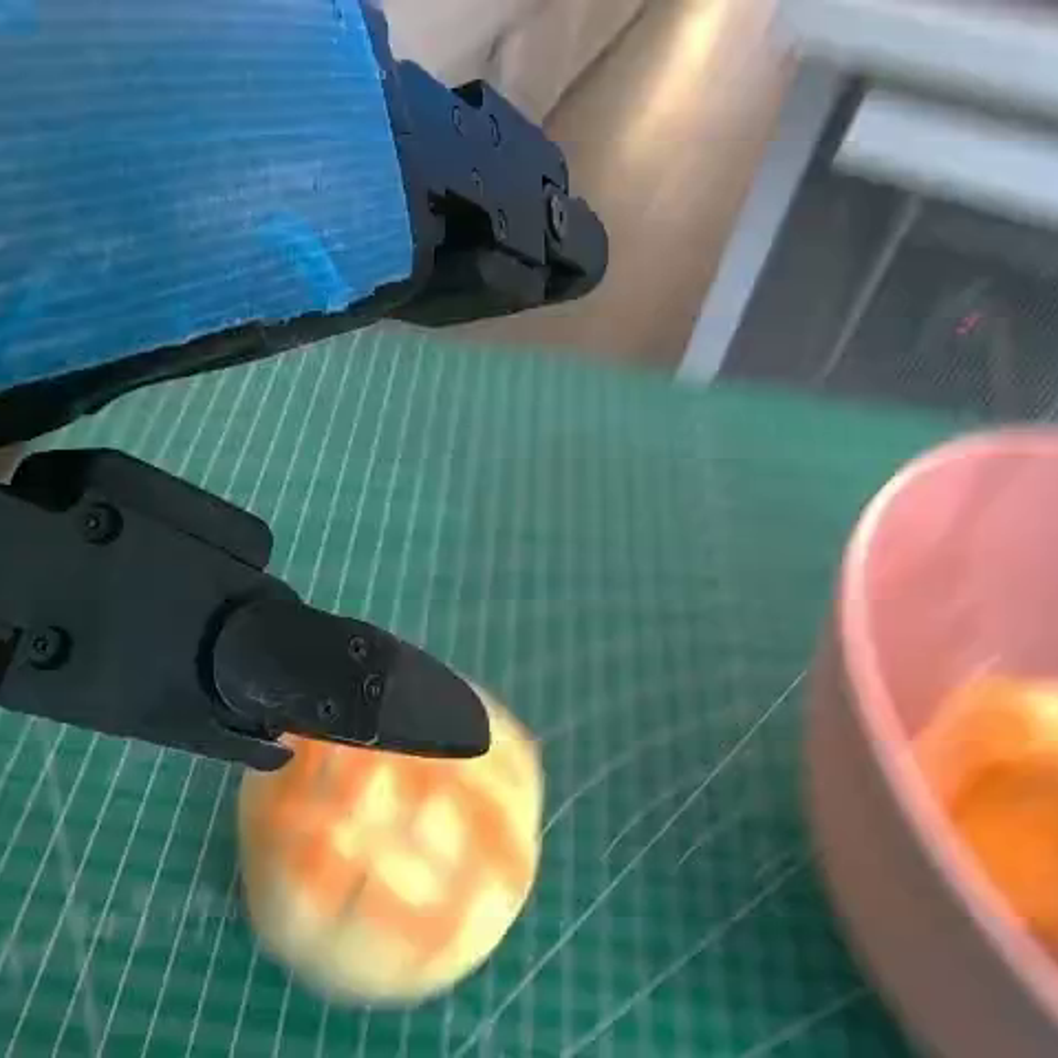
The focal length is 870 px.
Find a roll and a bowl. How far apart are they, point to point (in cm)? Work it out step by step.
Roll: at (386, 873), depth: about 18.3 cm
Bowl: at (880, 726), depth: about 15.8 cm
Gap in the image plane: about 9.9 cm
Depth gap = 18.3 - 15.8 = 2.5 cm
Straight-line distance = sqrt(gap in the image plane^2 + depth gap^2) = sqrt(9.9^2 + 2.5^2) = 10.2 cm
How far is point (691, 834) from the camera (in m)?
0.25
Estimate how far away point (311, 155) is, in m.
0.07
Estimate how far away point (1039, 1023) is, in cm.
13.1
